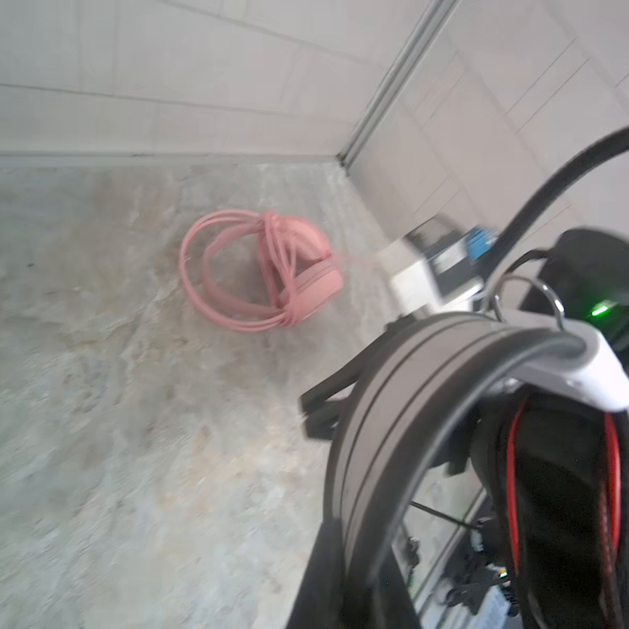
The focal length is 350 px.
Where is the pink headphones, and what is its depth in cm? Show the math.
Position in the image: (292, 241)
Endpoints: (179, 270), (339, 270)
Apparent size = 339 - 179 = 160 px
Actual size ≈ 23.0 cm
Depth = focal length × actual size / apparent size = 350 × 23.0 / 160 = 50.3 cm
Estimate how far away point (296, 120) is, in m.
0.707
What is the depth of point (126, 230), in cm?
47.9
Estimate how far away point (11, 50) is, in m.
0.378
